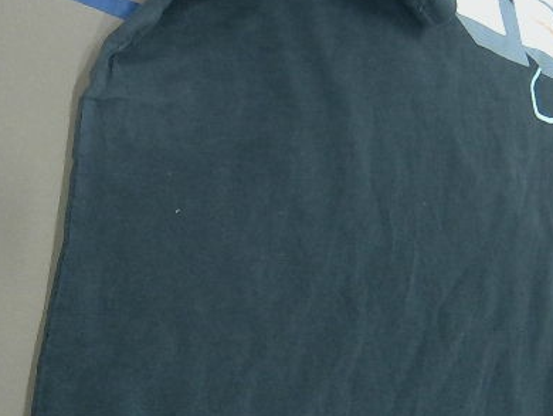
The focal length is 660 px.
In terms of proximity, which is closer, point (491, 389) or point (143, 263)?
point (143, 263)

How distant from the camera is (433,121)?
0.370 meters

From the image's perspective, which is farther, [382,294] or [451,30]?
[451,30]

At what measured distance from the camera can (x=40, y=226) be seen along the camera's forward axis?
0.874 feet

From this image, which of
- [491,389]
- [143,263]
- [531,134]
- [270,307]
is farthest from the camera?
[531,134]

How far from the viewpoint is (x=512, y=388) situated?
1.223 ft

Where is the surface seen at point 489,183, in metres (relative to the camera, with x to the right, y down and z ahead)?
(0.121, -0.013, 0.384)

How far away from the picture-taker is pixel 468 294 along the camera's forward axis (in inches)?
14.43

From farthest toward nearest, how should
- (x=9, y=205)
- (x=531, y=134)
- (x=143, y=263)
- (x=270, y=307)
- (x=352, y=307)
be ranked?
(x=531, y=134) → (x=352, y=307) → (x=270, y=307) → (x=143, y=263) → (x=9, y=205)

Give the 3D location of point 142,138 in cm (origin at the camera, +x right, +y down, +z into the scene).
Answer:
(-5.9, -3.1, 29.1)

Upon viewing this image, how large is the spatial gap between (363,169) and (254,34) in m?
0.087

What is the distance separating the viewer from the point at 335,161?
336mm

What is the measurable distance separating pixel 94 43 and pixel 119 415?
161mm

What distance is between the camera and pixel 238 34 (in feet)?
1.051

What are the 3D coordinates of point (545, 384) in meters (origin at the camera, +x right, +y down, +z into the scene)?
(0.153, 0.101, 0.384)

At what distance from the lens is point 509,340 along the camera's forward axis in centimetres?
37.6

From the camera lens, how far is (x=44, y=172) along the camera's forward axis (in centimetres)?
27.0

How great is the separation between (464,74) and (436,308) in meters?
0.135

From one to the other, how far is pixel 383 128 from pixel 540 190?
11.6cm

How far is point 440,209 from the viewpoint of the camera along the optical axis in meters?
0.365

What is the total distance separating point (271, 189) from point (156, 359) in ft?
0.317

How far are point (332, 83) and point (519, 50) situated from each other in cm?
14.1
